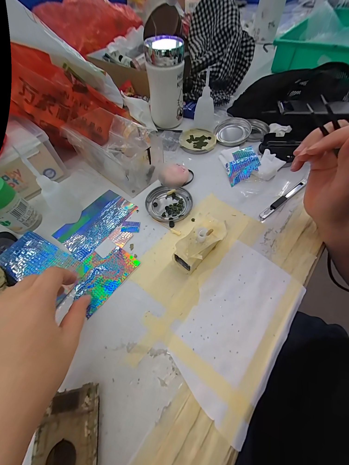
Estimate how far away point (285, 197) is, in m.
0.293
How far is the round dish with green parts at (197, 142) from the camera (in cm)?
39.0
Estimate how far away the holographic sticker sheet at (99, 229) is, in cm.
29.4
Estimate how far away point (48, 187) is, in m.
0.235
